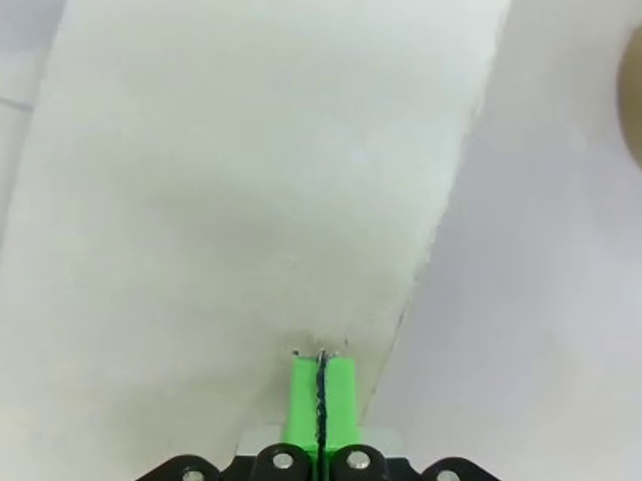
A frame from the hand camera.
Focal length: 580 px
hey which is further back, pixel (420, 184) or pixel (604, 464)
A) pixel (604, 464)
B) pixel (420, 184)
A

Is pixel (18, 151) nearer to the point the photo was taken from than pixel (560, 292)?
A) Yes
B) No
A

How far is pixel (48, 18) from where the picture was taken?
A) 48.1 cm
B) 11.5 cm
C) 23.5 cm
C

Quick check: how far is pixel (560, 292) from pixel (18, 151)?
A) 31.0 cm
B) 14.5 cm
A

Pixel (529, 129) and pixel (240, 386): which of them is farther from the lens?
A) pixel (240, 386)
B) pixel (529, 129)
B

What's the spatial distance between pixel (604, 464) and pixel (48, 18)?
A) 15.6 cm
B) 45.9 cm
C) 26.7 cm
B

